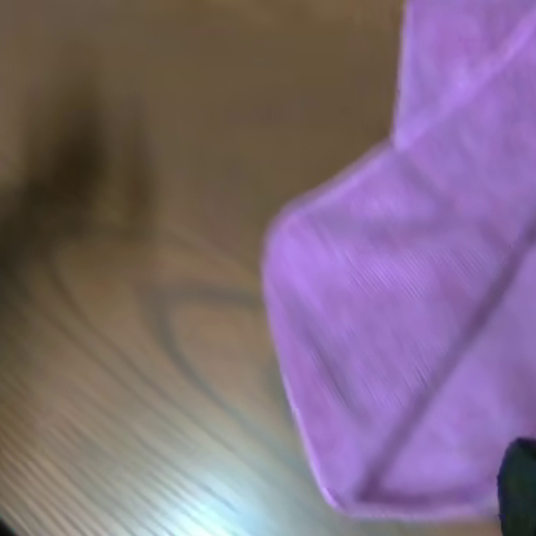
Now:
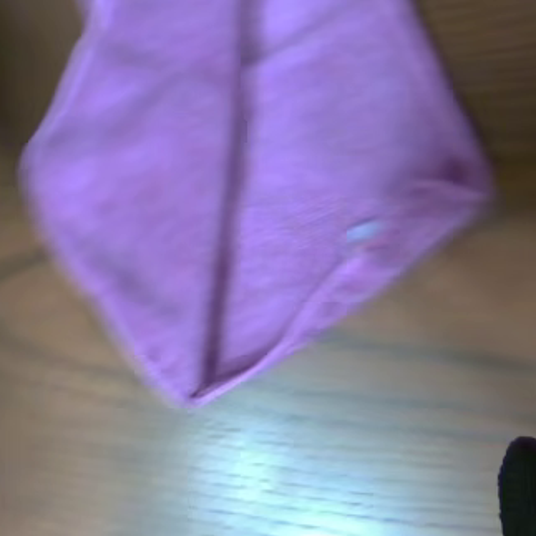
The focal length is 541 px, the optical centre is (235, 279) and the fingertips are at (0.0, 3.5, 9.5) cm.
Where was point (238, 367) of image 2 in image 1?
[391, 499]
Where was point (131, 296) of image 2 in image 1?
[324, 382]
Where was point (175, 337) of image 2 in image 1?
[351, 442]
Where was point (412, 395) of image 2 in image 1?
out of view
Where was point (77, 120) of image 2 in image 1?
[346, 209]
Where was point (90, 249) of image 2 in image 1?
[303, 322]
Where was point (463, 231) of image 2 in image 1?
out of view
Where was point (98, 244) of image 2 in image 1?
[314, 322]
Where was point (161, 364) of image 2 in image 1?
[326, 458]
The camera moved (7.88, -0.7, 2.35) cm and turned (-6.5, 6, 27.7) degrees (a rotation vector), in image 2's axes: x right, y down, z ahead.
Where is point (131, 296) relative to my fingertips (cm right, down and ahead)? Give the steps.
Match in image 1: (324, 382)
Lens distortion: small
With the camera's turn undone = (324, 382) rotated by (6.5, -6, -27.7) degrees = (290, 282)
Disparity in x = 290 - 131 = 159 px
Pixels from centre = 290 - 235 = 55 px
Depth = (focal length * move right - pixels from centre * move ahead) / disparity = (541 * 7.88 - 55 * 2.35) / 159 = (4263.08 - 129.25) / 159 = 4133.83 / 159 = 26.0 cm
Right of the camera = (x - centre x) * depth / focal length = (131 - 235) * 26.0 / 541 = -5.0 cm
Down from the camera = (y - centre y) * depth / focal length = (296 - 279) * 26.0 / 541 = 0.8 cm
From the fingertips = (right, down, depth) - fingertips = (-5.0, 0.8, 26.0) - (0.0, 3.5, 9.5) = (-5.0, -2.7, 16.5) cm
Between the fingers? no
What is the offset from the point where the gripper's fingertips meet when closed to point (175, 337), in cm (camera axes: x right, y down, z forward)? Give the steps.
Match in image 1: (351, 442)
Lens distortion: small
With the camera's turn undone = (351, 442) rotated by (6.5, -6, -27.7) degrees = (338, 321)
Disparity in x = 338 - 175 = 163 px
Pixels from centre = 338 - 235 = 103 px
Depth = (focal length * move right - pixels from centre * move ahead) / disparity = (541 * 7.88 - 103 * 2.35) / 163 = (4263.08 - 242.05) / 163 = 4021.03 / 163 = 24.7 cm
Right of the camera = (x - centre x) * depth / focal length = (175 - 235) * 24.7 / 541 = -2.7 cm
Down from the camera = (y - centre y) * depth / focal length = (337 - 279) * 24.7 / 541 = 2.6 cm
From the fingertips = (right, down, depth) - fingertips = (-2.7, 2.6, 24.7) - (0.0, 3.5, 9.5) = (-2.7, -0.9, 15.2) cm
Between the fingers? no
